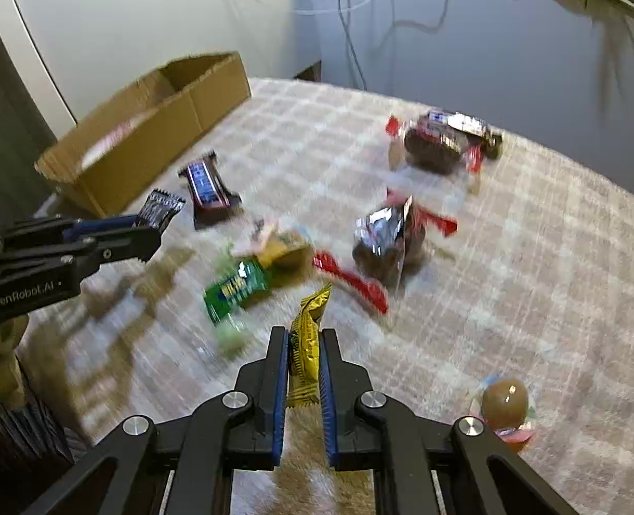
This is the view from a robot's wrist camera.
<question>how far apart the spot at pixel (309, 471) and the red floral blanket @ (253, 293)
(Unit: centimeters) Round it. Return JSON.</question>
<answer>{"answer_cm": null}</answer>
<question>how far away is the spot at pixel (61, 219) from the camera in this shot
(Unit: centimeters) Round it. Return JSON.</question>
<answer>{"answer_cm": 17}</answer>
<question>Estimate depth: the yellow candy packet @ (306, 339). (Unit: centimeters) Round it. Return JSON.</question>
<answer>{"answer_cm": 11}</answer>
